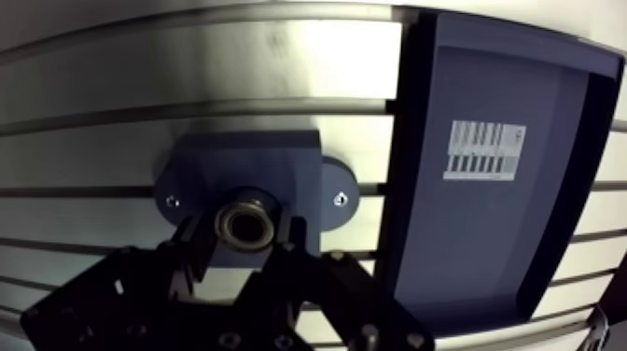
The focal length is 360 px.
[INFO] the bearing seen at [244, 223] depth from viewpoint: 178 millimeters
[INFO] the housing seen at [270, 163] depth from viewpoint: 171 millimeters
[INFO] the spot at pixel [614, 159] depth from viewpoint: 198 millimeters
[INFO] the spot at pixel [243, 69] depth from viewpoint: 172 millimeters
